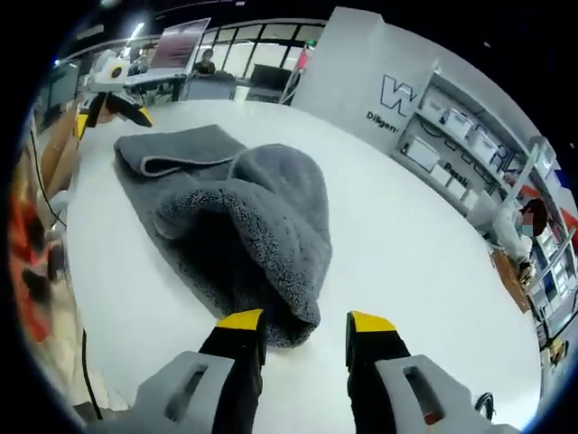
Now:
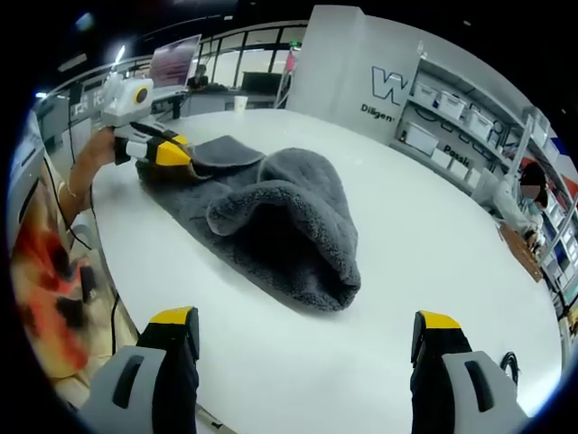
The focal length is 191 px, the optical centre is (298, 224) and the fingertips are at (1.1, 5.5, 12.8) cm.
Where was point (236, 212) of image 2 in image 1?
[176, 215]
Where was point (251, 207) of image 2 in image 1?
[190, 212]
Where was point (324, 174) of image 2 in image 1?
[308, 176]
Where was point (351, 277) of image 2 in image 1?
[306, 314]
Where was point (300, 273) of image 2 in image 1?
[245, 299]
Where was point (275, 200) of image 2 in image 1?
[216, 206]
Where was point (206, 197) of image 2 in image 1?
[168, 190]
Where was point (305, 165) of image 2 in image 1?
[287, 164]
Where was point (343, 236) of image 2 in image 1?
[305, 260]
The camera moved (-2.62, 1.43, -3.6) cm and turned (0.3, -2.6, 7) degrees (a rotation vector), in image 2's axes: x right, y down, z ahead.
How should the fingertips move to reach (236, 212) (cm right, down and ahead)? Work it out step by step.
Match in image 1: (176, 215)
Lens distortion: too large to triangulate
Estimated depth ≈ 15.0 cm
Right of the camera = (x - centre x) · depth / focal length = (236 - 298) · 15.0 / 191 = -4.9 cm
Down from the camera = (y - centre y) · depth / focal length = (212 - 224) · 15.0 / 191 = -0.9 cm
From the fingertips = (right, down, depth) - fingertips = (-4.9, -0.9, 15.0) - (1.1, 5.5, 12.8) = (-6.0, -6.4, 2.2) cm
Between the fingers? no
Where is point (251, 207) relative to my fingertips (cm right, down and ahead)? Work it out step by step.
Match in image 1: (190, 212)
Lens distortion: too large to triangulate
Estimated depth ≈ 14.6 cm
Right of the camera = (x - centre x) · depth / focal length = (251 - 298) · 14.6 / 191 = -3.6 cm
Down from the camera = (y - centre y) · depth / focal length = (207 - 224) · 14.6 / 191 = -1.3 cm
From the fingertips = (right, down, depth) - fingertips = (-3.6, -1.3, 14.6) - (1.1, 5.5, 12.8) = (-4.7, -6.8, 1.8) cm
Between the fingers? no
